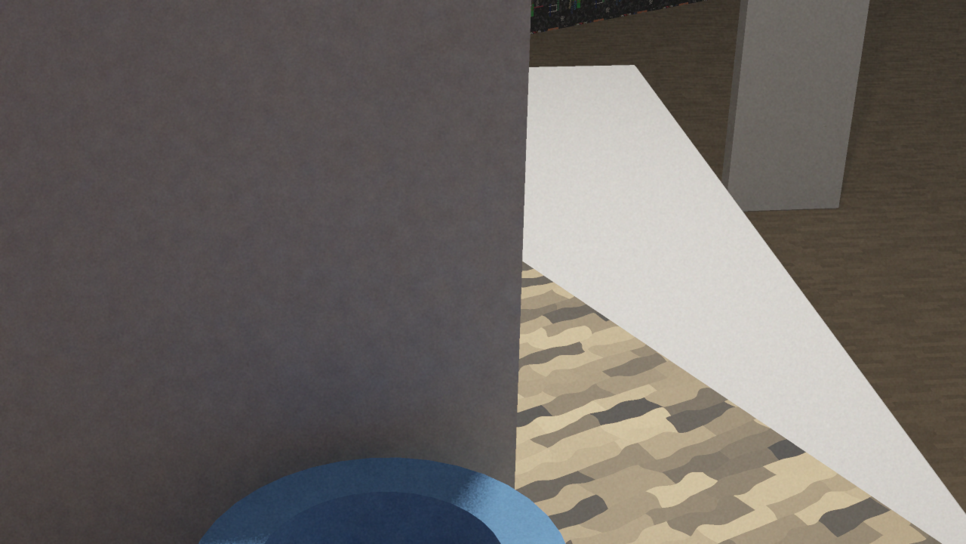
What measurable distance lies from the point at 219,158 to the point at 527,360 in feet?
0.769

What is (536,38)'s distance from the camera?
11.818ft

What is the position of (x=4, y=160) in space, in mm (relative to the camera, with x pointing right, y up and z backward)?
(-141, 33, -387)

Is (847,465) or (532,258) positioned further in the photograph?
(532,258)

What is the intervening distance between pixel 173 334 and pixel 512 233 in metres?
0.115

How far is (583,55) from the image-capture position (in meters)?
3.472

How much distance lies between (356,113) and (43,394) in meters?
0.137

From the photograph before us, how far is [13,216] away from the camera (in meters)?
0.395

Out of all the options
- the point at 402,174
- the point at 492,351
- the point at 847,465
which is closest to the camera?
the point at 402,174

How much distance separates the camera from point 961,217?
2559 millimetres

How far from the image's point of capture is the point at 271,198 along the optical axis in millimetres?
410

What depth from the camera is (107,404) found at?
0.430 metres

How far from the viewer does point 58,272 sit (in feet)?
1.332

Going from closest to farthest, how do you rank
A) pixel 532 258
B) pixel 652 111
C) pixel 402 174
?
pixel 402 174, pixel 532 258, pixel 652 111

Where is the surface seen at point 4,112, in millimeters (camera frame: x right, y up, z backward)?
(-139, 46, -381)

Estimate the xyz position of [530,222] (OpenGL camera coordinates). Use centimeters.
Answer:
(2.7, 2.8, -73.7)

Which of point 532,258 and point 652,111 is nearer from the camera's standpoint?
point 532,258

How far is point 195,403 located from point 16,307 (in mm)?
66

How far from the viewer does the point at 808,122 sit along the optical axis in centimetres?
249.3

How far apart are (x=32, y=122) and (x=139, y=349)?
0.268 ft

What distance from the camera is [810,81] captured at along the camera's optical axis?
8.059 feet

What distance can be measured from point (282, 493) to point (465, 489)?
0.194 ft
